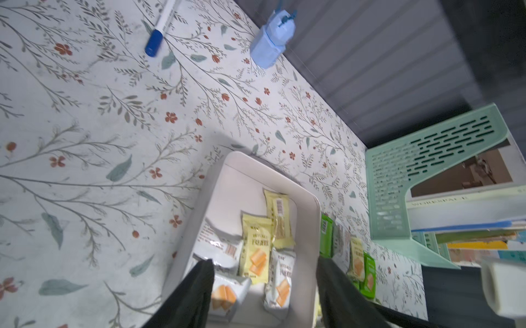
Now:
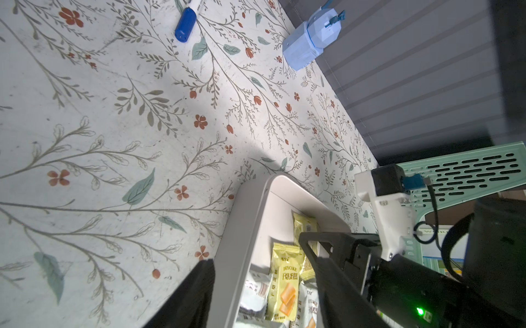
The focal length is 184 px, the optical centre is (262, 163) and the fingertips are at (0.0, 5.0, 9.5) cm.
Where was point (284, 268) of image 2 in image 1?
[253, 235]
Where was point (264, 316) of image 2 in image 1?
[236, 273]
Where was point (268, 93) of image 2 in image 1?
[236, 90]
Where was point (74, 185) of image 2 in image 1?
[68, 167]
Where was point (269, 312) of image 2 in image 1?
[240, 271]
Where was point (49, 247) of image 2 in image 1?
[52, 210]
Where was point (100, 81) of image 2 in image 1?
[86, 92]
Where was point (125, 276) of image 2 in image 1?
[110, 234]
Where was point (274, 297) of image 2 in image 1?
[244, 259]
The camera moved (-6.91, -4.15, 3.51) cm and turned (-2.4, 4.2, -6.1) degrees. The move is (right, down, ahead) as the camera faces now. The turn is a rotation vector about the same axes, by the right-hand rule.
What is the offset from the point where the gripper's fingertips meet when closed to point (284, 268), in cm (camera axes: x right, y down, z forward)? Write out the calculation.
Match in image 1: (253, 235)
Lens distortion: small
Corrected for the turn = (253, 235) rotated by (2.4, -4.2, 6.1) degrees = (233, 225)
Shift in x = 233 - 284 = -51 px
Pixels from centre = 233 - 262 = -29 px
Depth = (focal length × move right - pixels from centre × move ahead) / shift = (184 × (-6.91) - (-29) × 3.51) / (-51) = (-1271.44 - (-101.79)) / (-51) = -1169.65 / (-51) = 22.9 cm
Right of the camera ≈ 2.7 cm
Down from the camera ≈ 12.3 cm
Offset = (right, down, depth) - fingertips = (2.7, 12.3, 22.9) - (0.0, 5.0, 9.5) = (2.7, 7.3, 13.4) cm
If I closed now, would that point be between the fingertips? no
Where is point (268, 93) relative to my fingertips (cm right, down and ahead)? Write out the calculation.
Match in image 1: (236, 90)
Lens distortion: small
Corrected for the turn = (236, 90) rotated by (2.4, -4.2, 6.1) degrees = (230, 77)
Shift in x = 230 - 268 = -38 px
Pixels from centre = 230 - 262 = -32 px
Depth = (focal length × move right - pixels from centre × move ahead) / shift = (184 × (-6.91) - (-32) × 3.51) / (-38) = (-1271.44 - (-112.32)) / (-38) = -1159.12 / (-38) = 30.5 cm
Right of the camera ≈ 1.0 cm
Down from the camera ≈ -11.0 cm
Offset = (right, down, depth) - fingertips = (1.0, -11.0, 30.5) - (0.0, 5.0, 9.5) = (1.0, -16.0, 21.0) cm
If I closed now, would that point be between the fingertips? no
